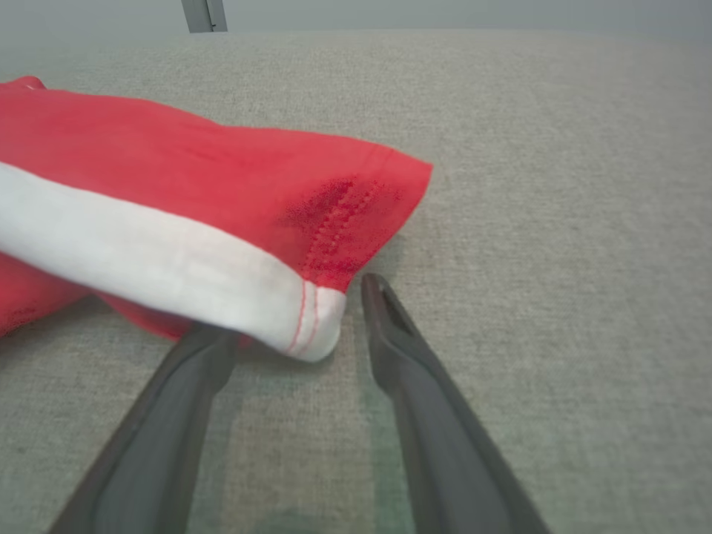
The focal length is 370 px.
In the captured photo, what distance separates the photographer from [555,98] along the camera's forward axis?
20.9 cm

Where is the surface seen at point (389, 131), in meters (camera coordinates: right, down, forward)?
(0.015, -0.066, 0.177)

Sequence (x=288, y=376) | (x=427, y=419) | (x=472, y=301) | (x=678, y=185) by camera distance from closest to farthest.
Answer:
(x=427, y=419)
(x=288, y=376)
(x=472, y=301)
(x=678, y=185)

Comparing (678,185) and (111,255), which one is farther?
(678,185)

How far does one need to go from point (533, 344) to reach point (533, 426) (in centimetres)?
2.5

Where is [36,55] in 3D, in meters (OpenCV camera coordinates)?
(-0.245, -0.164, 0.236)

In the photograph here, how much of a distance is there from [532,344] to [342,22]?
57.8 centimetres

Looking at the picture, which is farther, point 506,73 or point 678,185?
point 506,73

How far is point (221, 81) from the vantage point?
20.3cm

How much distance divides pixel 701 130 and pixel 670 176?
59mm

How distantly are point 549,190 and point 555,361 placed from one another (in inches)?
3.06

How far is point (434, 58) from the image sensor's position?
23.8 centimetres

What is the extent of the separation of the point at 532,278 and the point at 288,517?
10.6cm

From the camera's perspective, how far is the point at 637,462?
0.100 m

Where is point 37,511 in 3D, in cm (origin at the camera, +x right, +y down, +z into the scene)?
(-8.0, 6.3, 7.8)

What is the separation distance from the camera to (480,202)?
151mm

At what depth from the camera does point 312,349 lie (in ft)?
0.320

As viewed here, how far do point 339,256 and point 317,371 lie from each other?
35 mm

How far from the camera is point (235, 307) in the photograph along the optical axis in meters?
0.085

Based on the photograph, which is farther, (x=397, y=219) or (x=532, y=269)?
(x=532, y=269)

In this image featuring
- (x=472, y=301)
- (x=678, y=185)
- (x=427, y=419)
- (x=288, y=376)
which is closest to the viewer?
(x=427, y=419)

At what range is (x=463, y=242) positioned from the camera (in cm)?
13.8

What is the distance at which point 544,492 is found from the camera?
0.308 ft
